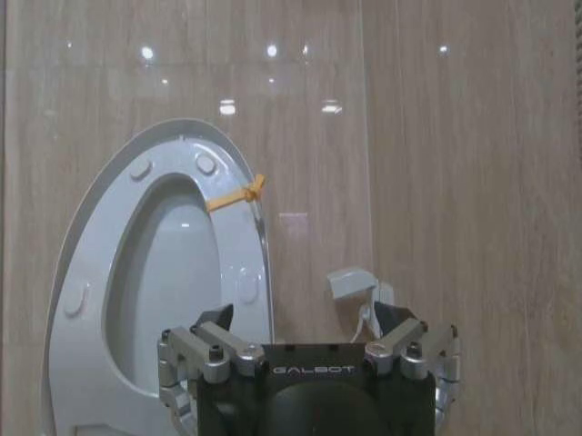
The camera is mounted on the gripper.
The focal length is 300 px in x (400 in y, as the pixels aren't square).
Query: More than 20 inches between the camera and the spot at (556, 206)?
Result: no
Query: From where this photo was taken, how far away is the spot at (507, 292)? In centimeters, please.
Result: 35.1 centimeters
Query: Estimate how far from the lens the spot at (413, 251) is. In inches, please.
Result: 24.0 inches
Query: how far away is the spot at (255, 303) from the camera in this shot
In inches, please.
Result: 20.2 inches
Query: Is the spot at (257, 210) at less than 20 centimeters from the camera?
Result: no
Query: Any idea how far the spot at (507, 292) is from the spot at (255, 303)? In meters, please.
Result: 0.362 meters
